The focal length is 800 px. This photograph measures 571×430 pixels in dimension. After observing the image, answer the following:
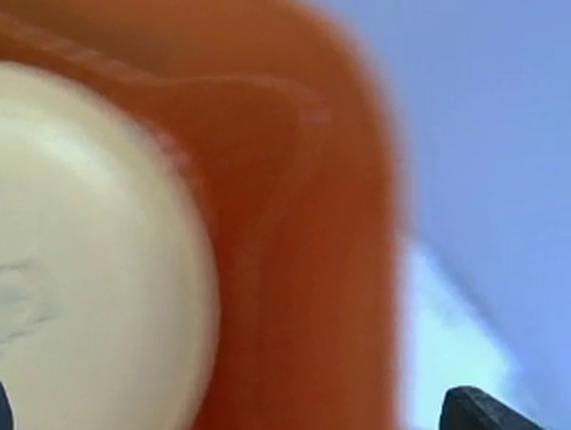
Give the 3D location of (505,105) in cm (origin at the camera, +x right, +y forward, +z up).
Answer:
(15.8, 59.2, 7.7)

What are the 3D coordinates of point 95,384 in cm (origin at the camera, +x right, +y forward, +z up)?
(-8.8, 35.7, -7.8)

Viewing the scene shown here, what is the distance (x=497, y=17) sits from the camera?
0.543 meters

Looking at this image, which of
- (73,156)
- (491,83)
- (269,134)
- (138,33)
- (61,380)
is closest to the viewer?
(61,380)

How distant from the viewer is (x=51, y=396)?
0.341 m

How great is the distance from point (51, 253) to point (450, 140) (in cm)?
36.9

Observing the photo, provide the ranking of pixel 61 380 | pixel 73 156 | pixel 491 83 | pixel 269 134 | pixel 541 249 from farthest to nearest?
pixel 541 249, pixel 491 83, pixel 269 134, pixel 73 156, pixel 61 380

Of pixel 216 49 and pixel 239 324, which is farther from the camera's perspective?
pixel 239 324

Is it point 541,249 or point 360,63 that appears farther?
point 541,249

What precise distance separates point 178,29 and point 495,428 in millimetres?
326

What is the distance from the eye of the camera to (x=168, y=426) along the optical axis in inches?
14.61

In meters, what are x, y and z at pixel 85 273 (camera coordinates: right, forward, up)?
(-0.094, 0.370, -0.028)

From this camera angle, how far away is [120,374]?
367 mm

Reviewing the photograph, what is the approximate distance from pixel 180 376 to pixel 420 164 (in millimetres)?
344

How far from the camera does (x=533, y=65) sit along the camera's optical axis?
0.558m

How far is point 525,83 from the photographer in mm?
571

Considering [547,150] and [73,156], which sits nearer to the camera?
[73,156]

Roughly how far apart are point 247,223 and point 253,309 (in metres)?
0.053

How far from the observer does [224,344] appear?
0.459 metres

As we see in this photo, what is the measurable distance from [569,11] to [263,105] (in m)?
0.214

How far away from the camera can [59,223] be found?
0.366m

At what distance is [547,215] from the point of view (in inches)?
25.64

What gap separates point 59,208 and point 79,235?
0.050 feet
